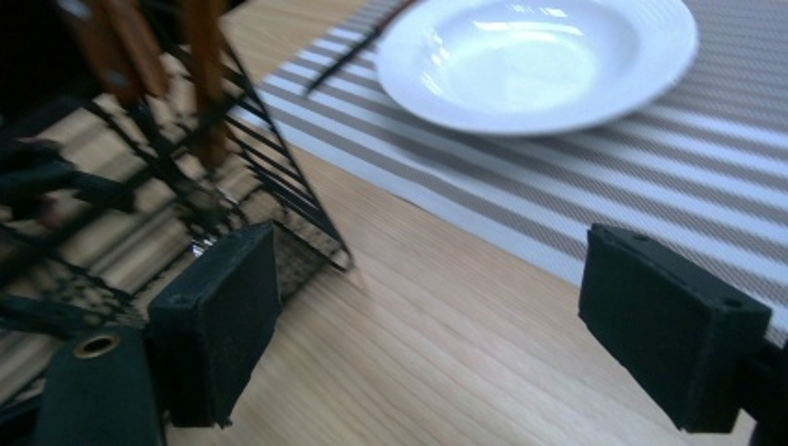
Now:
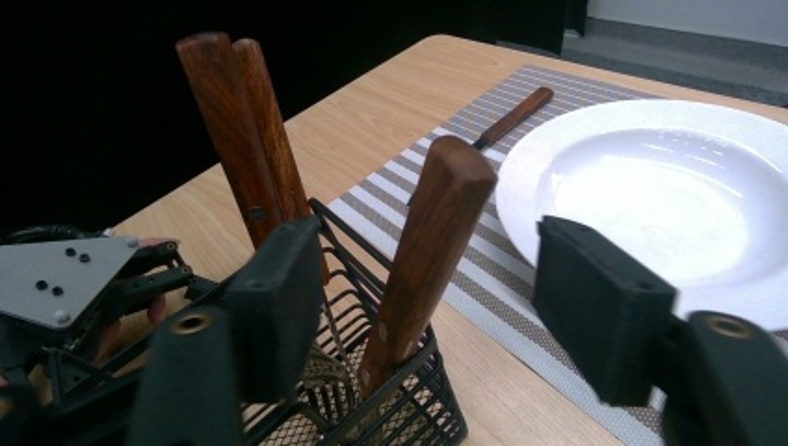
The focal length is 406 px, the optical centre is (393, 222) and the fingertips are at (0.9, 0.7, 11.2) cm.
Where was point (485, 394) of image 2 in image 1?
[372, 231]
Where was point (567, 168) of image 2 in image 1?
[444, 37]
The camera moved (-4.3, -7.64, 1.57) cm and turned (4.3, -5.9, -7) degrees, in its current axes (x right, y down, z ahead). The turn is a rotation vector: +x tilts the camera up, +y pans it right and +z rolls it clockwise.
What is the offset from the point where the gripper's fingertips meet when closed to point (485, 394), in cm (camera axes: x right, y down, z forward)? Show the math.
Same point in image 1: (372, 231)
Lens distortion: small
With the camera's turn undone = (372, 231) rotated by (-4.3, 5.9, 7) degrees = (411, 261)
Shift in y = 261 - 394 = -133 px
Pixels from centre = 261 - 222 = 39 px
Depth = (focal length · move down - pixels from centre · move ahead) / shift = (406 · (-7.64) - 39 · 1.57) / (-133) = (-3101.84 - 61.23) / (-133) = -3163.07 / (-133) = 23.8 cm
Right of the camera ≈ 5.5 cm
Down from the camera ≈ 10.2 cm
From the fingertips = (right, down, depth) - fingertips = (5.5, 10.2, 23.8) - (0.9, 0.7, 11.2) = (4.6, 9.5, 12.6) cm
Between the fingers? no
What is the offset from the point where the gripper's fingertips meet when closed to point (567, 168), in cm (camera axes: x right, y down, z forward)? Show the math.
Same point in image 1: (444, 37)
Lens distortion: small
With the camera's turn undone = (444, 37) rotated by (-4.3, 5.9, 7) degrees = (505, 79)
Shift in y = 79 - 168 = -89 px
Pixels from centre = 79 - 222 = -143 px
Depth = (focal length · move down - pixels from centre · move ahead) / shift = (406 · (-7.64) - (-143) · 1.57) / (-89) = (-3101.84 - (-224.51)) / (-89) = -2877.33 / (-89) = 32.3 cm
Right of the camera = (x - centre x) · depth / focal length = (567 - 393) · 32.3 / 406 = 13.8 cm
Down from the camera = (y - centre y) · depth / focal length = (168 - 222) · 32.3 / 406 = -4.3 cm
From the fingertips = (right, down, depth) - fingertips = (13.8, -4.3, 32.3) - (0.9, 0.7, 11.2) = (12.9, -5.0, 21.1) cm
Between the fingers? no
